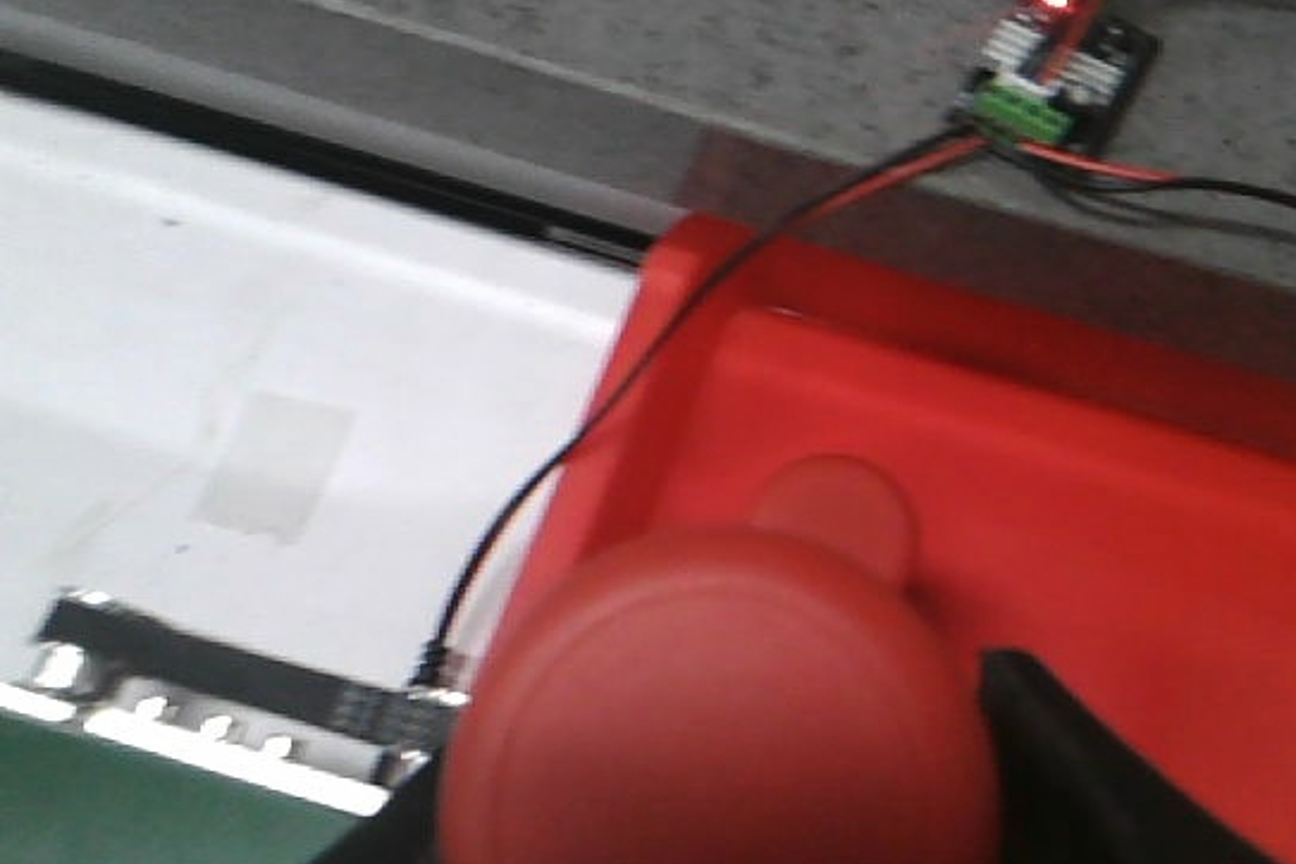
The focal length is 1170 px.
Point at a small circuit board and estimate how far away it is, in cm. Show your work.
Position in the image: (1075, 113)
Edges: (985, 43), (1122, 111)
Size in pixels = √((1122 − 985)² + (111 − 43)²) = 153 px
Actual size ≈ 3.5 cm
Distance from the camera = focal length × actual size / size in pixels = 1170 × 3.5 / 153 = 26.8 cm
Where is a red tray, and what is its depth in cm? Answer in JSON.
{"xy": [1266, 571], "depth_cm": 33.2}
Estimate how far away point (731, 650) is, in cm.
7.7
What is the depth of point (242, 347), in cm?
34.1
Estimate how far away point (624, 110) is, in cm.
27.5
